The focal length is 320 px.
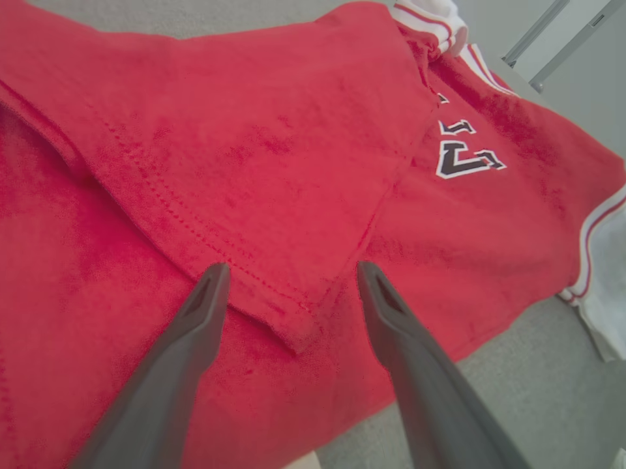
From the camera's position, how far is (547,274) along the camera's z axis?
180mm

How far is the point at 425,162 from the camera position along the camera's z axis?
182 millimetres

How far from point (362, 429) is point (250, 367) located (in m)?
0.045

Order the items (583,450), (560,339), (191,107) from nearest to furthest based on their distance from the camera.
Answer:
(191,107) → (583,450) → (560,339)

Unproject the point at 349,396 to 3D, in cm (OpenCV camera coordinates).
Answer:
(1.2, 5.3, 10.7)

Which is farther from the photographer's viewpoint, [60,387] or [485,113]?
[485,113]

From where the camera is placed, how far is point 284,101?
14.1cm

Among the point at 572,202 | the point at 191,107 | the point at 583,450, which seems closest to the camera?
the point at 191,107

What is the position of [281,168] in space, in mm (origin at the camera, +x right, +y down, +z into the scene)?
(-13, -27, 131)

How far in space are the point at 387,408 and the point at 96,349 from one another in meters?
0.094

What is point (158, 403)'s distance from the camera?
2.35 inches

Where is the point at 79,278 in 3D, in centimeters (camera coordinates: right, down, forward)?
(-6.6, 1.2, 8.7)

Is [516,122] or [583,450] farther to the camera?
[516,122]

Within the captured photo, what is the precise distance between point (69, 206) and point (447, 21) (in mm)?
288

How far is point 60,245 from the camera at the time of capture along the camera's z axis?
88mm

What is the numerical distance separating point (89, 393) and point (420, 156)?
0.177m

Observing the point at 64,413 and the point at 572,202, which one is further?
the point at 572,202

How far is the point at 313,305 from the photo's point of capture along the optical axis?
10.6 centimetres

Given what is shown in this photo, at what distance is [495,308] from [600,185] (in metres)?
0.139

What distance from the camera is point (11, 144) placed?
0.092 meters

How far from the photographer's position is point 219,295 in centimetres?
8.6

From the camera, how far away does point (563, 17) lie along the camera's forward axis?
0.888 m

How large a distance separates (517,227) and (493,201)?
0.063ft
